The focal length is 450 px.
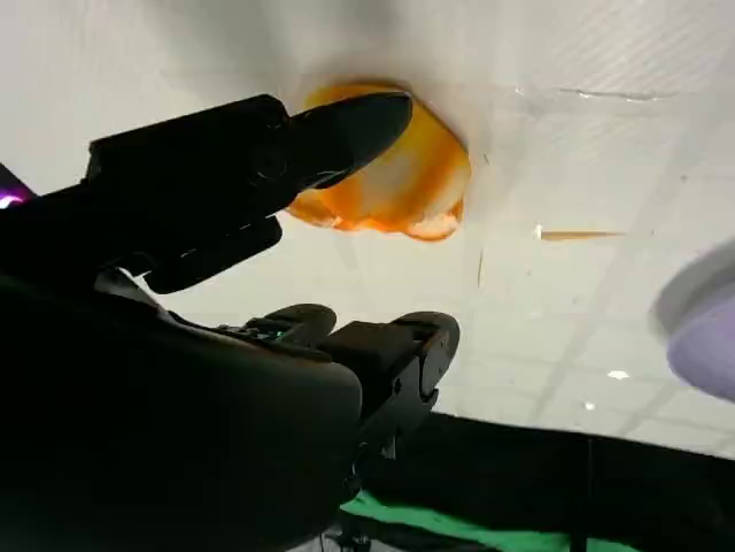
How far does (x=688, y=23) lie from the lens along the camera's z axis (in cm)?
16.9

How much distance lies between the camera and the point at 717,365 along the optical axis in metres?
0.322

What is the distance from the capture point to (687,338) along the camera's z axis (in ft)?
1.013

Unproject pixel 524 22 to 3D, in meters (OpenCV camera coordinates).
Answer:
(0.066, -0.107, 0.188)

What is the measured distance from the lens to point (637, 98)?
0.195m

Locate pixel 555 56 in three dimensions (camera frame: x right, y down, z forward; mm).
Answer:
(82, -95, 194)

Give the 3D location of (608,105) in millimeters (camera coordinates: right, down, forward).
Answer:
(109, -77, 202)

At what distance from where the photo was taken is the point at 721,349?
1.025ft

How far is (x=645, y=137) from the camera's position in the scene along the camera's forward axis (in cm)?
20.7

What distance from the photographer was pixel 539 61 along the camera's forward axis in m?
0.198

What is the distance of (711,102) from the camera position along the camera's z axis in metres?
0.187

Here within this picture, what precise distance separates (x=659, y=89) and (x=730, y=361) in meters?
0.235

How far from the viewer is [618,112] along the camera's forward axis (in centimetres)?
20.2
